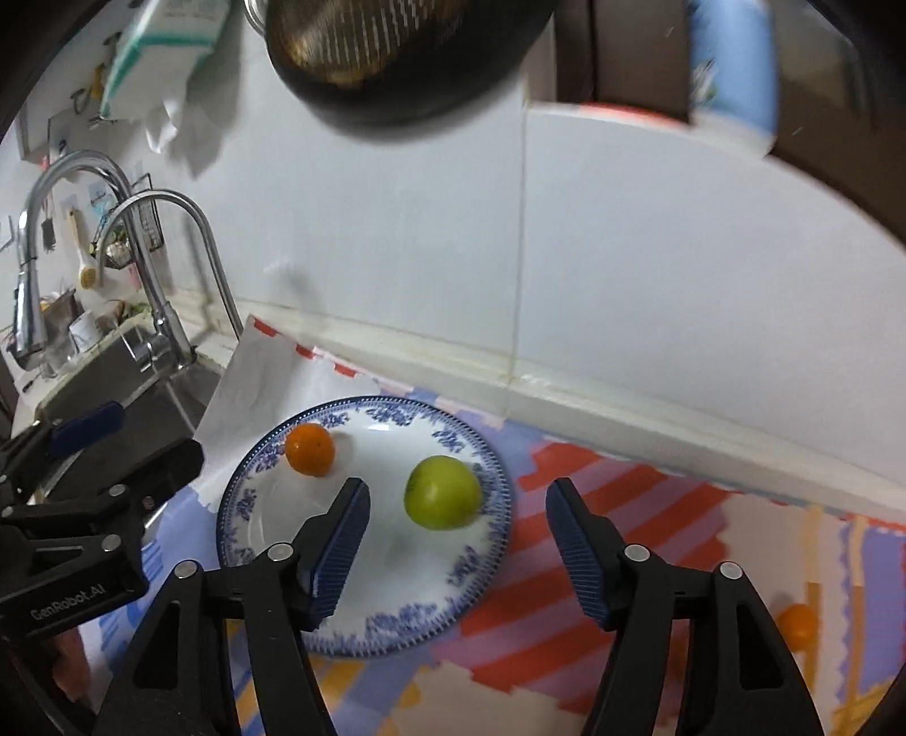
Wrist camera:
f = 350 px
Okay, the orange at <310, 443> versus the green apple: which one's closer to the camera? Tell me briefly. Going with the green apple.
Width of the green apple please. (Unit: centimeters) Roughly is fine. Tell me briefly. Roughly 5 centimeters.
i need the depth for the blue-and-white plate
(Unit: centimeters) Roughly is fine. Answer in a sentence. It's 19 centimeters away.
